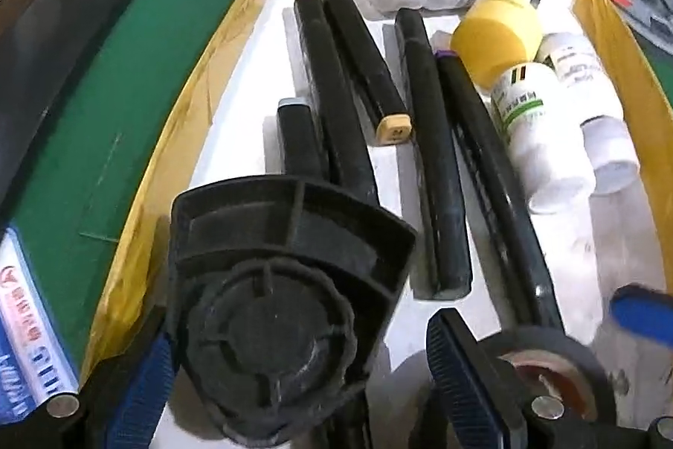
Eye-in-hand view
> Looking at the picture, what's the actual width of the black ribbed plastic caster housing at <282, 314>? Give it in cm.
about 5.4cm
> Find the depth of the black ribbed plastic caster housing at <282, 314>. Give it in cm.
about 10.4cm
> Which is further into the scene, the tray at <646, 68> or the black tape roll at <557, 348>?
the tray
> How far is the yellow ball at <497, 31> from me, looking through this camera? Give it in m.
about 0.177m
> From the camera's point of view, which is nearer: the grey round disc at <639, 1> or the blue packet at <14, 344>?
the blue packet
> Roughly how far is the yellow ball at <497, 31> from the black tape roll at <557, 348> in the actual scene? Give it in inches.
about 5.2in
